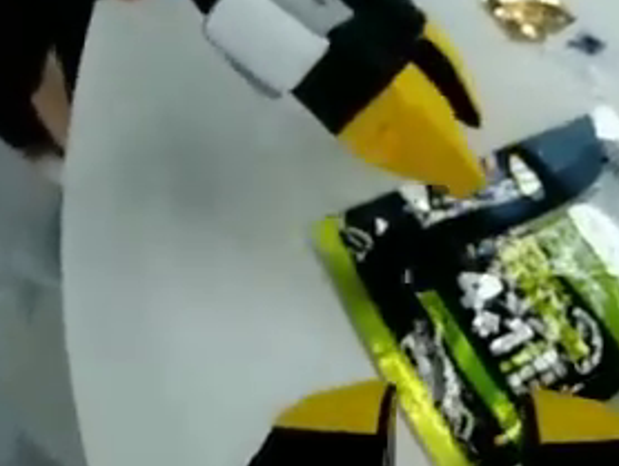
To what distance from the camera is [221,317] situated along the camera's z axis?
18.4 cm

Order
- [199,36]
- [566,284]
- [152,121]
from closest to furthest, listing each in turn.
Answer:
[566,284] → [152,121] → [199,36]

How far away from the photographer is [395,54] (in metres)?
0.13

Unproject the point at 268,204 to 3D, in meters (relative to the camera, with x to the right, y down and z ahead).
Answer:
(-0.019, -0.013, 0.213)

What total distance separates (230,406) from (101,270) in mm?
92

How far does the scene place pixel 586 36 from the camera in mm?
252

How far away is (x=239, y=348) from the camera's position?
0.571 ft

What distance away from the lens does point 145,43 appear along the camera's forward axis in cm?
32.8

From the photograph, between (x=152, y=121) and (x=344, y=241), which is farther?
(x=152, y=121)

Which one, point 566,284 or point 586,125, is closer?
point 566,284

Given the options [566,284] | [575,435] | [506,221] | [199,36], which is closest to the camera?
[575,435]

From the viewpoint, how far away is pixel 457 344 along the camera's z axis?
0.512ft

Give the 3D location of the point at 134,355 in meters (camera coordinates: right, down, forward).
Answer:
(-0.074, 0.050, 0.180)

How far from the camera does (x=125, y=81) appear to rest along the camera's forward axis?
30.1cm

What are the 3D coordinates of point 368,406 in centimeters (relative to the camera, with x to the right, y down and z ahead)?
(1.2, 4.0, 10.4)

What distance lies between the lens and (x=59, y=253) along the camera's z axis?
0.751ft

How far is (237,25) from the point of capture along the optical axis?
0.11 meters

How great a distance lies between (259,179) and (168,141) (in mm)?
67

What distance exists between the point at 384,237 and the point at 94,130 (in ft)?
0.65

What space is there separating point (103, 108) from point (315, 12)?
22.2 cm

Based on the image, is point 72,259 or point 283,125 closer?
point 72,259

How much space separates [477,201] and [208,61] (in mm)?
202

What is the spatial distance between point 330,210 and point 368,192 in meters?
0.02
